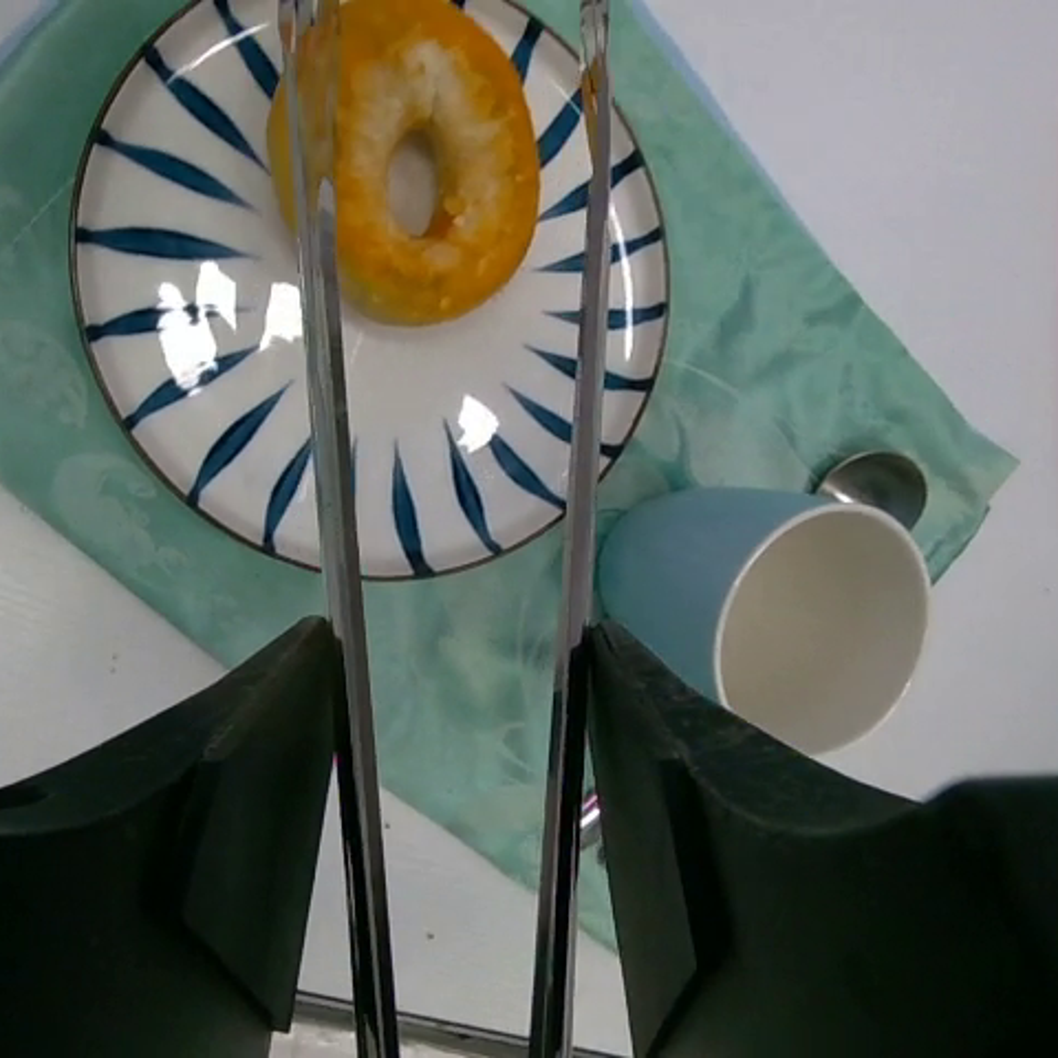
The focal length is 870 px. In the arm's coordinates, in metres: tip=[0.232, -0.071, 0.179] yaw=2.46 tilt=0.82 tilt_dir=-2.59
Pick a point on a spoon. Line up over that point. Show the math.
Spoon: pixel (876, 479)
Where the gripper would land: (328, 535)
Offset right in the image ≈ 0.228 m
Offset up in the image ≈ 0.014 m
Image right, in the arm's axes = (cos(yaw), sin(yaw)) = (cos(2.46), sin(2.46)) = (-0.777, 0.630)
Image up, in the arm's axes = (-sin(yaw), cos(yaw)) = (-0.630, -0.777)
Move = offset right × image right + offset up × image up = 0.228 × (-0.777, 0.630) + 0.014 × (-0.630, -0.777) = (-0.186, 0.133) m
Goal = tip + move = (0.232, -0.071) + (-0.186, 0.133) = (0.046, 0.062) m
Distance to move = √((-0.186)² + 0.133²) = 0.229 m
Lined up to begin with (within 0.02 m)? 0.229 ≥ 0.02, so no
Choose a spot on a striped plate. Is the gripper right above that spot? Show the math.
Striped plate: pixel (186, 252)
Where the gripper would land: (328, 535)
Offset right in the image ≈ -0.042 m
Offset up in the image ≈ 0.092 m
Image right, in the arm's axes = (cos(yaw), sin(yaw)) = (cos(2.46), sin(2.46)) = (-0.777, 0.630)
Image up, in the arm's axes = (-sin(yaw), cos(yaw)) = (-0.630, -0.777)
Move = offset right × image right + offset up × image up = -0.042 × (-0.777, 0.630) + 0.092 × (-0.630, -0.777) = (-0.025, -0.098) m
Goal = tip + move = (0.232, -0.071) + (-0.025, -0.098) = (0.207, -0.169) m
Distance to move = √((-0.025)² + (-0.098)²) = 0.101 m
Lined up (within 0.02 m)? 0.101 ≥ 0.02, so no
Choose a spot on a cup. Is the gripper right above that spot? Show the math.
Cup: pixel (783, 600)
Where the gripper would land: (328, 535)
Offset right in the image ≈ 0.148 m
Offset up in the image ≈ -0.024 m
Image right, in the arm's axes = (cos(yaw), sin(yaw)) = (cos(2.46), sin(2.46)) = (-0.777, 0.630)
Image up, in the arm's axes = (-sin(yaw), cos(yaw)) = (-0.630, -0.777)
Move = offset right × image right + offset up × image up = 0.148 × (-0.777, 0.630) + (-0.024) × (-0.630, -0.777) = (-0.100, 0.112) m
Goal = tip + move = (0.232, -0.071) + (-0.100, 0.112) = (0.132, 0.041) m
Distance to move = √((-0.100)² + 0.112²) = 0.150 m
Lined up (within 0.02 m)? 0.150 ≥ 0.02, so no
